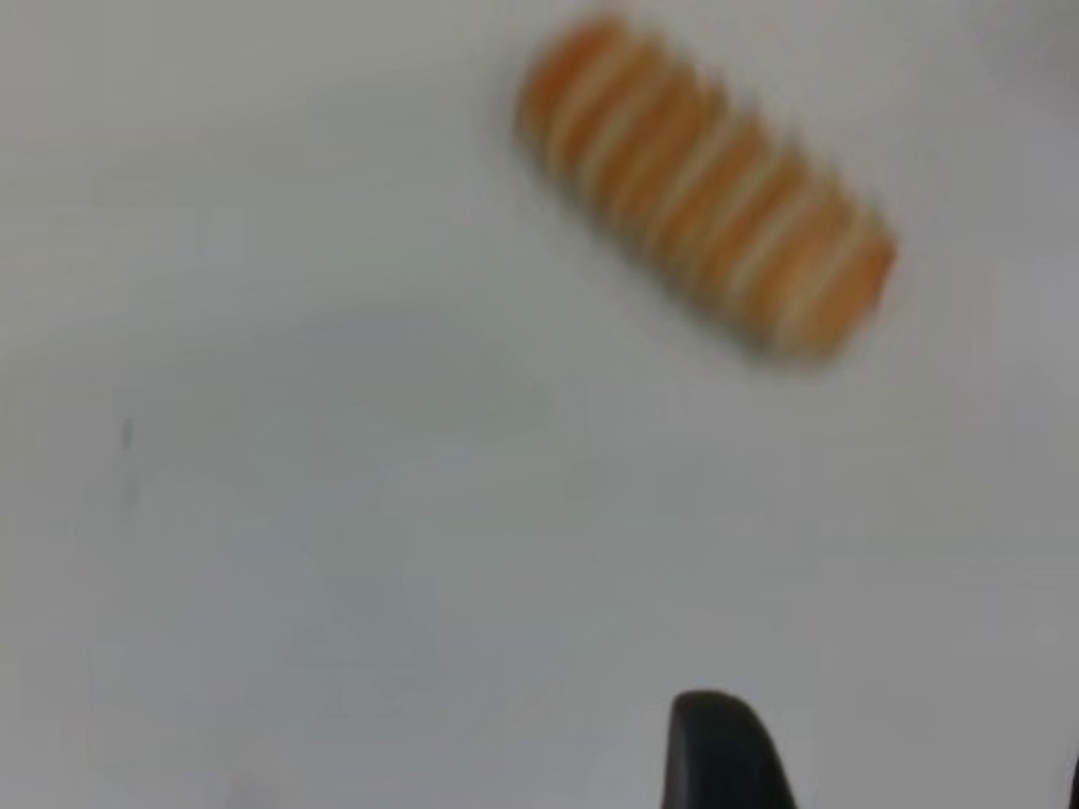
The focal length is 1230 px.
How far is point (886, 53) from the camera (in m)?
0.458
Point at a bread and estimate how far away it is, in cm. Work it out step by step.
Location: (709, 188)
Endpoints: (536, 62), (867, 316)
Size in the image = √((867 - 536)² + (316 - 62)²) = 417 px
Actual size ≈ 13.5 cm
Distance from the camera = focal length · actual size / size in the image = 1230 · 13.5 / 417 = 39.8 cm
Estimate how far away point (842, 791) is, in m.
0.366
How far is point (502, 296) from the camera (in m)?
0.426
